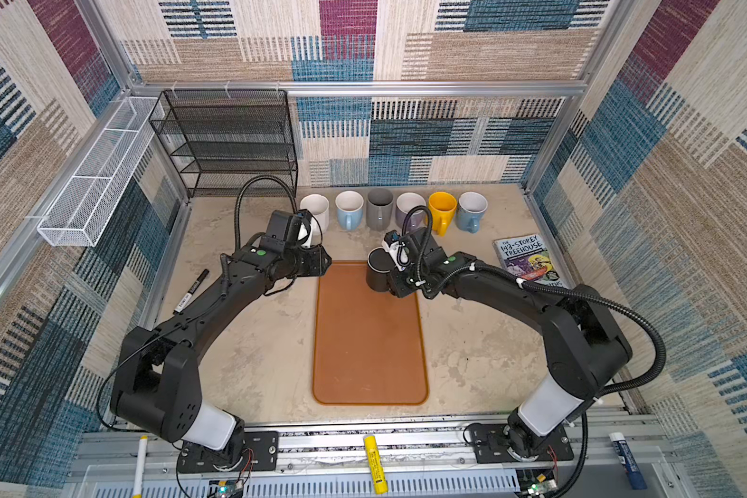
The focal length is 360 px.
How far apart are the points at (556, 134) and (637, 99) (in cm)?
28.6
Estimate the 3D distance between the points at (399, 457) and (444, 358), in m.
0.242
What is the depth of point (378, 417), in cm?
80.6
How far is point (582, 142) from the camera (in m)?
0.999
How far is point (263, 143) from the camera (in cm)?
113.2
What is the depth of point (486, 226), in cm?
112.1
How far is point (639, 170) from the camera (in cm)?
80.4
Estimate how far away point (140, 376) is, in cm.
46.2
